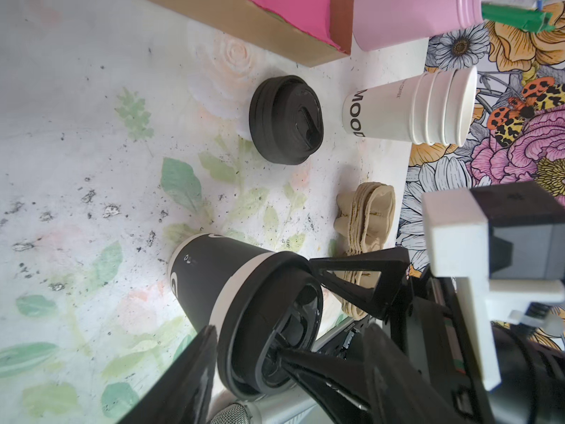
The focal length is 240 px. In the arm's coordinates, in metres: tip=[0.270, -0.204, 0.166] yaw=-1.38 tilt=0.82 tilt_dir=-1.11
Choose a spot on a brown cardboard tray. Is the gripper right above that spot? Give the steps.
Brown cardboard tray: at (255, 33)
Going straight down, the gripper lands at: (157, 231)
Offset right in the picture: about 0.099 m
Offset up in the picture: about 0.157 m
Picture right, in the arm's axes = (cos(yaw), sin(yaw)) = (cos(-1.38), sin(-1.38)) = (0.190, -0.982)
Picture up, in the arm's axes = (-sin(yaw), cos(yaw)) = (0.982, 0.190)
Move = offset right * picture right + offset up * picture up = 0.099 * (0.190, -0.982) + 0.157 * (0.982, 0.190) = (0.173, -0.067) m
Target = tip + move = (0.270, -0.204) + (0.173, -0.067) = (0.443, -0.271) m
Distance to move = sqrt(0.173^2 + (-0.067)^2) = 0.186 m
Lined up (within 0.02 m)? 0.186 >= 0.02, so no
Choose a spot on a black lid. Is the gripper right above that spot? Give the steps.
Black lid: at (240, 322)
Going straight down, the gripper lands at: (157, 231)
Offset right in the picture: about 0.003 m
Offset up in the picture: about -0.021 m
Picture right, in the arm's axes = (cos(yaw), sin(yaw)) = (cos(-1.38), sin(-1.38)) = (0.190, -0.982)
Picture up, in the arm's axes = (-sin(yaw), cos(yaw)) = (0.982, 0.190)
Move = offset right * picture right + offset up * picture up = 0.003 * (0.190, -0.982) + (-0.021) * (0.982, 0.190) = (-0.020, -0.007) m
Target = tip + move = (0.270, -0.204) + (-0.020, -0.007) = (0.250, -0.211) m
Distance to move = sqrt((-0.020)^2 + (-0.007)^2) = 0.021 m
Lined up (within 0.02 m)? 0.021 >= 0.02, so no
